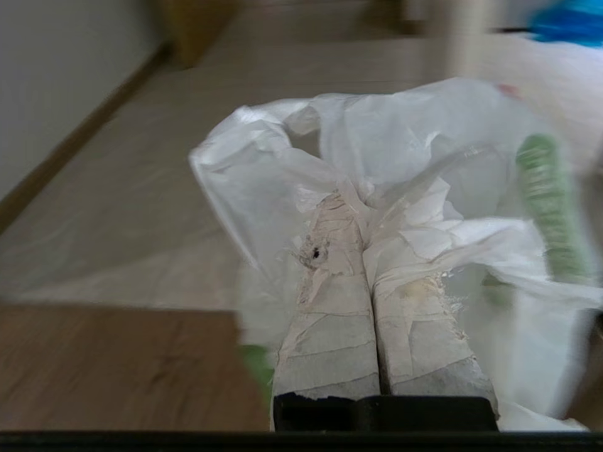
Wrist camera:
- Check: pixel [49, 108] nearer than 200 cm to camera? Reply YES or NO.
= YES.
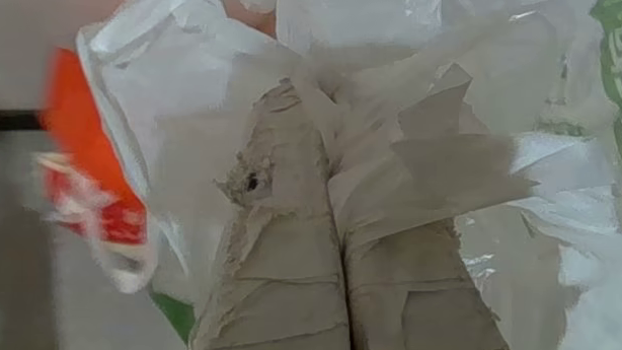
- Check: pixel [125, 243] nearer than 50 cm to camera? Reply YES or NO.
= NO.
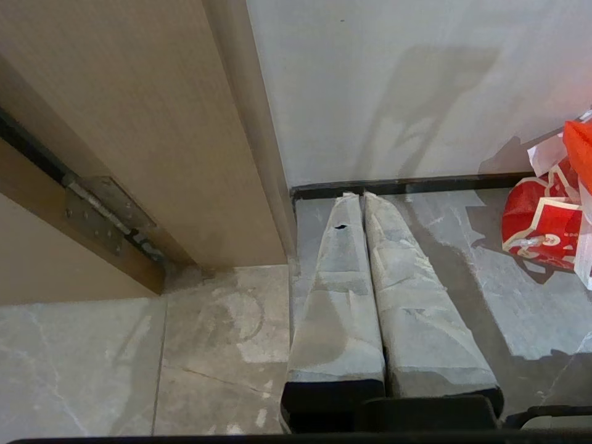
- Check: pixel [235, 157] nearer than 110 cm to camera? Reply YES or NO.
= YES.
